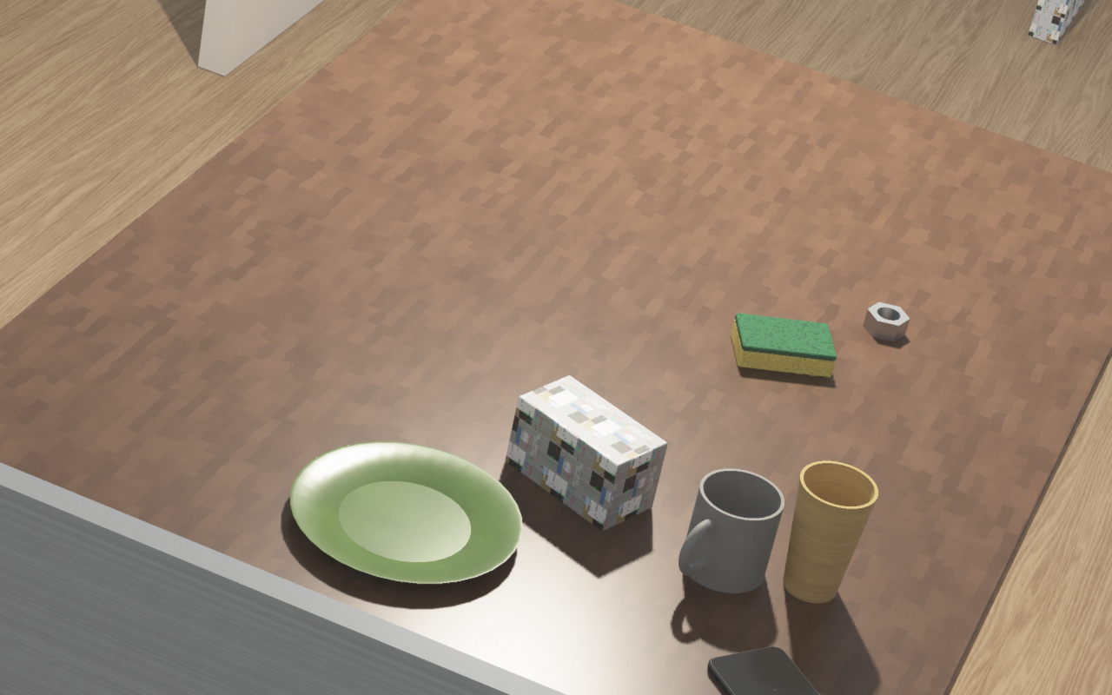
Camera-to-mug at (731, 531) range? ~2.42 m
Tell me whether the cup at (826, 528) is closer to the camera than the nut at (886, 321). yes
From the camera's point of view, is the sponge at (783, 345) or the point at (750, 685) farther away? the sponge at (783, 345)
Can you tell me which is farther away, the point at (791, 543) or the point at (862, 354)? the point at (862, 354)
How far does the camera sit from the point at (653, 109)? ~3.21 m
